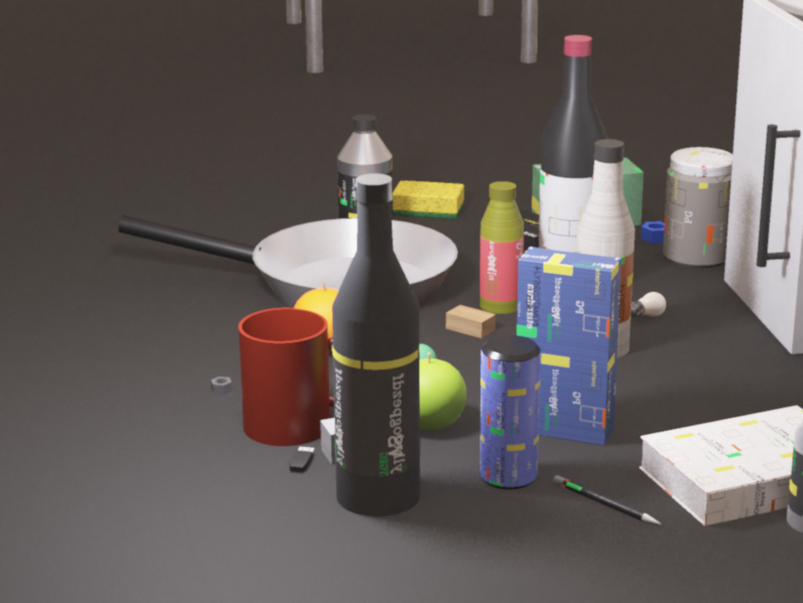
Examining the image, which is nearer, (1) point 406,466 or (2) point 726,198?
(1) point 406,466

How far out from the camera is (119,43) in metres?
3.15

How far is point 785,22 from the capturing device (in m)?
1.77

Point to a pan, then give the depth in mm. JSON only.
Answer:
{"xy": [314, 254], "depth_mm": 2077}

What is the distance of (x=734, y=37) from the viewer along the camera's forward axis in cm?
315.3

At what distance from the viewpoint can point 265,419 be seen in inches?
63.81

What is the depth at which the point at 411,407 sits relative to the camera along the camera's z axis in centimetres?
147.7

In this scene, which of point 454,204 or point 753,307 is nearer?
point 753,307

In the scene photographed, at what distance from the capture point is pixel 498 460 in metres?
1.53

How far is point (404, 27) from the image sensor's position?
10.655 ft

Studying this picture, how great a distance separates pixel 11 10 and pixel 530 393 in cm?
220.4

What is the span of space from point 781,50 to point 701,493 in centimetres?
54.4

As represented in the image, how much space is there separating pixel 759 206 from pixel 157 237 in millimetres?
701

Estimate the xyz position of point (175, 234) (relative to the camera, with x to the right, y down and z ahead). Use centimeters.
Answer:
(-26.9, -8.0, 201.1)

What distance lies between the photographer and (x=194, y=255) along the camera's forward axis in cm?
210.9

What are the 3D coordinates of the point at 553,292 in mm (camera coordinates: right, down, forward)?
(142, -8, 1585)

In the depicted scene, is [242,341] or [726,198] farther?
[726,198]

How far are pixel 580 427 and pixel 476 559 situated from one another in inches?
9.56

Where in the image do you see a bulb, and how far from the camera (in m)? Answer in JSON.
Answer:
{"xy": [648, 306], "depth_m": 1.900}
